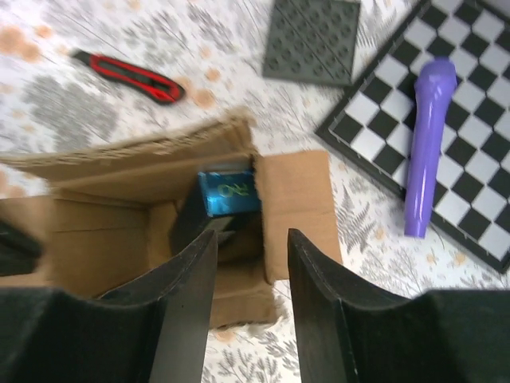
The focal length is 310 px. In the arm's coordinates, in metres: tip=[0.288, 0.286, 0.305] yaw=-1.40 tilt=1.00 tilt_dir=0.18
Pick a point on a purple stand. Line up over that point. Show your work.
Purple stand: at (436, 83)
Spot straight below the gripper: (258, 234)
Offset right in the picture ≈ 0.225 m
Offset up in the picture ≈ 0.189 m
Picture right, in the arm's axes = (cos(yaw), sin(yaw)) = (cos(-1.40), sin(-1.40)) = (0.170, -0.985)
Picture up, in the arm's axes = (-sin(yaw), cos(yaw)) = (0.985, 0.170)
Move = offset right × picture right + offset up × picture up = 0.225 × (0.170, -0.985) + 0.189 × (0.985, 0.170) = (0.224, -0.189) m
New position = tip + move = (0.288, 0.286) + (0.224, -0.189) = (0.512, 0.097) m
Length of the move = √(0.224² + (-0.189)²) = 0.293 m
Lined up before the move (within 0.02 m)? 0.293 ≥ 0.02, so no
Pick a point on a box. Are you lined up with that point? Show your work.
Box: at (105, 219)
Spot straight below the gripper: (258, 234)
Offset right in the picture ≈ -0.147 m
Offset up in the picture ≈ 0.013 m
Picture right, in the arm's axes = (cos(yaw), sin(yaw)) = (cos(-1.40), sin(-1.40)) = (0.170, -0.985)
Picture up, in the arm's axes = (-sin(yaw), cos(yaw)) = (0.985, 0.170)
Move = offset right × picture right + offset up × picture up = -0.147 × (0.170, -0.985) + 0.013 × (0.985, 0.170) = (-0.012, 0.147) m
New position = tip + move = (0.288, 0.286) + (-0.012, 0.147) = (0.276, 0.433) m
Length of the move = √((-0.012)² + 0.147²) = 0.147 m
Lined up (within 0.02 m)? 0.147 ≥ 0.02, so no
